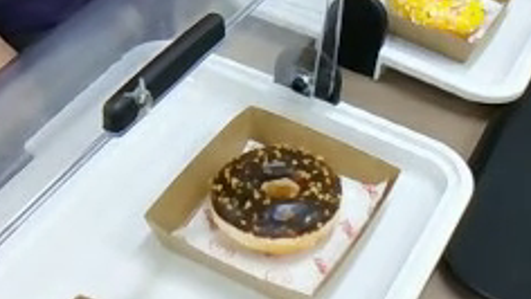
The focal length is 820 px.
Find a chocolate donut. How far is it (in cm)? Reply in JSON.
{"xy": [277, 196], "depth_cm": 57.1}
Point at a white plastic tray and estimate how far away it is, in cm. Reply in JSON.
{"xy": [88, 243], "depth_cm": 55.0}
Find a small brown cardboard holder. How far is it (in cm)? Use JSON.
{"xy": [257, 124], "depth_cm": 62.5}
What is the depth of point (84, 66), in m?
0.403
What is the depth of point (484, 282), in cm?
57.3
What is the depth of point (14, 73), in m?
0.410
